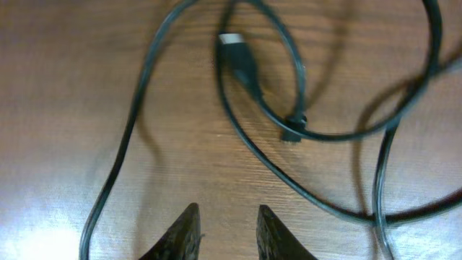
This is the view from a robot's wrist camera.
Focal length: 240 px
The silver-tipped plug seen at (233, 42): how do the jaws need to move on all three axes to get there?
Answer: 0.3cm to the right, then 5.8cm up, then 11.5cm forward
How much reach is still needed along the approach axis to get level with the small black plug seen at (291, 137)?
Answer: 8.7cm
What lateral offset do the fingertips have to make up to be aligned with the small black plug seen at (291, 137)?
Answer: 4.6cm to the right
